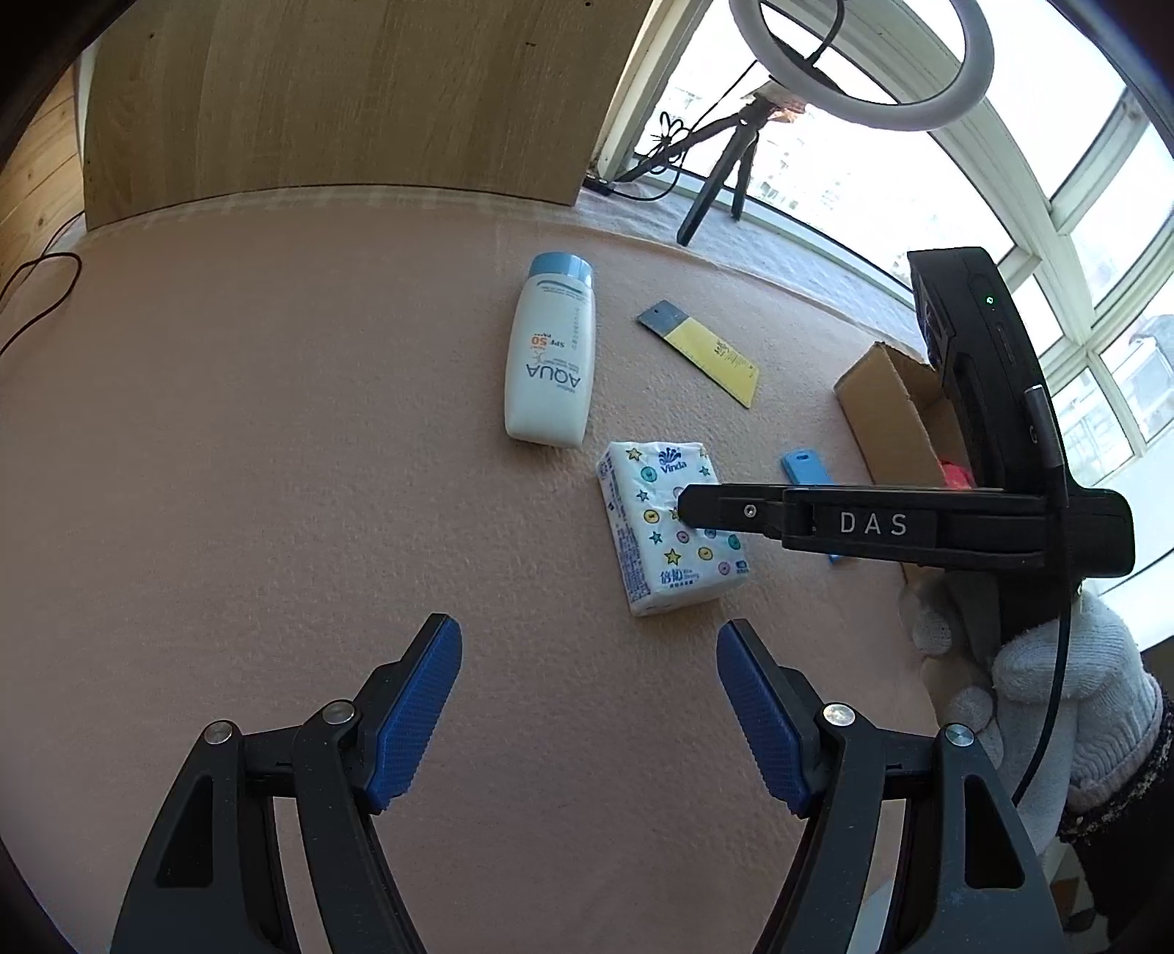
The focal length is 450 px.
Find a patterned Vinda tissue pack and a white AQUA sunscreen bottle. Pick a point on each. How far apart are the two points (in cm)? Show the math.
Patterned Vinda tissue pack: pixel (674, 564), depth ≈ 18.0 cm
White AQUA sunscreen bottle: pixel (552, 339), depth ≈ 21.8 cm
Offset in the image plane ≈ 12.0 cm
Depth offset = 21.8 - 18.0 = 3.8 cm
Total distance = √(offset in the image plane² + depth offset²) = √(12.0² + 3.8²) = 12.6 cm
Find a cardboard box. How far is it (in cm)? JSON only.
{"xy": [902, 422], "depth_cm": 27.4}
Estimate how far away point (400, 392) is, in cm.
20.5
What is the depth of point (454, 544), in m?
0.180
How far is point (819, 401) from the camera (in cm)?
33.0
